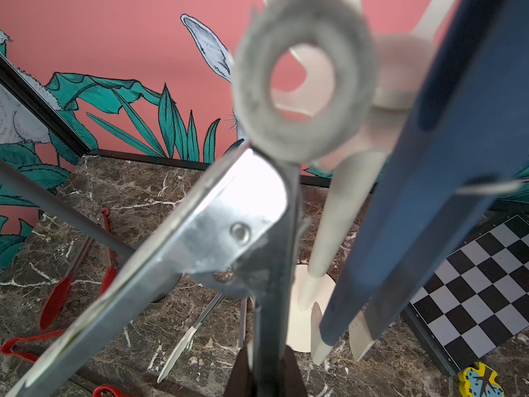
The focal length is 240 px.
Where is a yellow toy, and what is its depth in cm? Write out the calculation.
Position in the image: (480, 390)
Opposite edges: (461, 394), (495, 382)
Size in the image = sqrt((495 - 461)^2 + (394 - 382)^2) = 36 px
True size ≈ 5.2 cm
Distance from the camera = focal length * true size / size in the image = 240 * 5.2 / 36 = 34.7 cm
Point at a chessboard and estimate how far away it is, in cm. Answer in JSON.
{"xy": [511, 275], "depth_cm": 38.7}
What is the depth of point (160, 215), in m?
0.554
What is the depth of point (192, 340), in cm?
42.8
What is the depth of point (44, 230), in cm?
57.8
